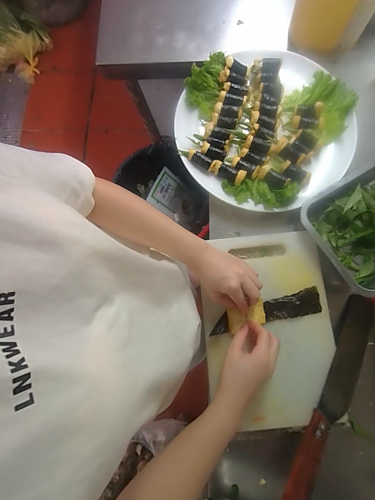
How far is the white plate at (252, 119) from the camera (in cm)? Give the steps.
Opposite edges: (173, 127), (356, 127)
Actual size: about 36.3 cm
Size in the image = 356 - 173 = 183 px
Focal length: about 240 px
Distance from the camera = focal length * actual size / size in the image = 240 * 36.3 / 183 = 47.6 cm
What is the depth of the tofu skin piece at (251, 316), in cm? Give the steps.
Opposite edges: (227, 322), (264, 311)
Actual size: about 6.4 cm
Size in the image = sqrt((264 - 227)^2 + (322 - 311)^2) = 39 px
Distance from the camera = focal length * actual size / size in the image = 240 * 6.4 / 39 = 39.4 cm
